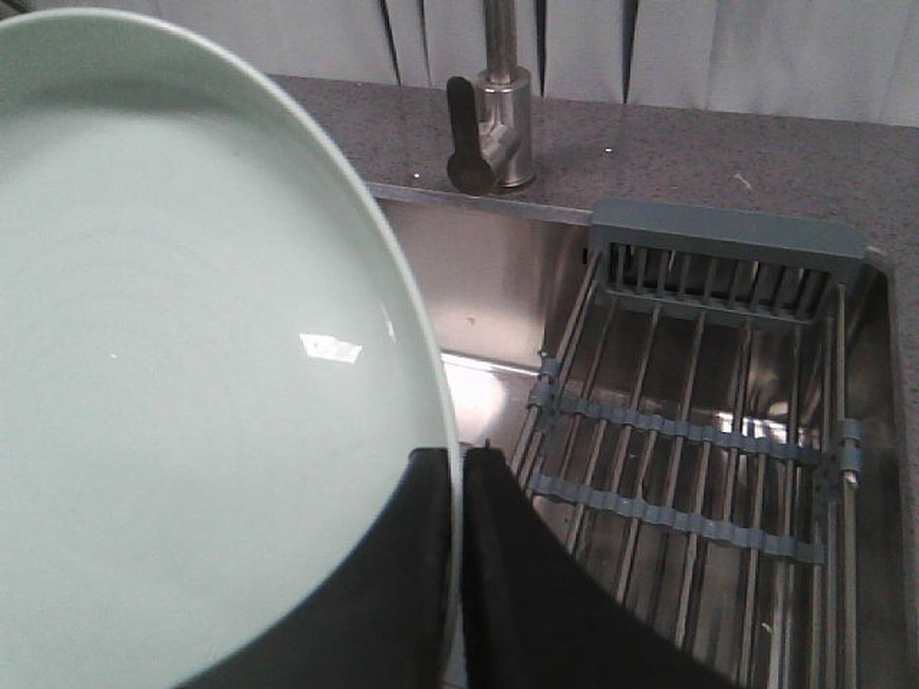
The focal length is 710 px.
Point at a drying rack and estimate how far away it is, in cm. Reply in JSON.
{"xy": [710, 513], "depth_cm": 45.2}
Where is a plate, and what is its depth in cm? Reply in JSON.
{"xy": [221, 376], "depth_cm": 15.1}
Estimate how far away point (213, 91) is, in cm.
14.4
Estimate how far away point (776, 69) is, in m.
0.60
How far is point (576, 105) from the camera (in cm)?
67.1
